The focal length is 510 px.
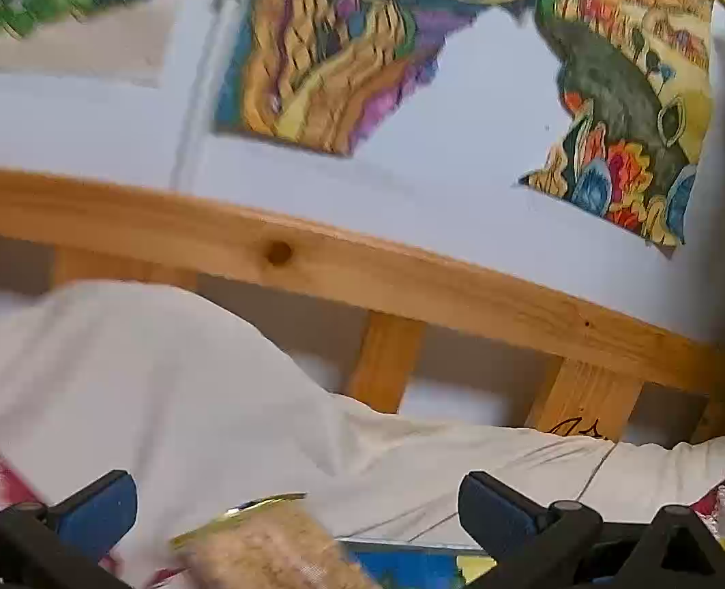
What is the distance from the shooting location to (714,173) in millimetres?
508

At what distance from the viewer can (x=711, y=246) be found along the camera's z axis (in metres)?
0.529

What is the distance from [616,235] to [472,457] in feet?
0.988

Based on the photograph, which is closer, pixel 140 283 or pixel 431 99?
pixel 140 283

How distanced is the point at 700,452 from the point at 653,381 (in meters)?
0.093

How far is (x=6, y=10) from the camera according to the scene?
0.338 metres

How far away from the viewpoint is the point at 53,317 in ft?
0.931

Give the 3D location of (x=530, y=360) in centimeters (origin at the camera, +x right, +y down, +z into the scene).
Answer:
(16.1, 5.9, 46.1)

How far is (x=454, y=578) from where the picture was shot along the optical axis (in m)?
0.271

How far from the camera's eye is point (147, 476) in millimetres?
262

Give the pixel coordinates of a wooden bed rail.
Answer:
(295, 262)

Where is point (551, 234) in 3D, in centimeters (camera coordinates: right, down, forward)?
(19.2, -6.4, 48.8)

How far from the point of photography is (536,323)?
16.82 inches

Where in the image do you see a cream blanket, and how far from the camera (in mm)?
[159,385], 292 mm

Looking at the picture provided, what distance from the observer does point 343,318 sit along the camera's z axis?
410 mm

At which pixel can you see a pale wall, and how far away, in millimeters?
[430, 167], 454 millimeters

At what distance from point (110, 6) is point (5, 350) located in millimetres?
319

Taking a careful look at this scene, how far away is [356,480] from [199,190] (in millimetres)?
275

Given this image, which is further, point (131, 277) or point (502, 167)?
point (502, 167)

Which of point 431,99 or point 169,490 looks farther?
point 431,99
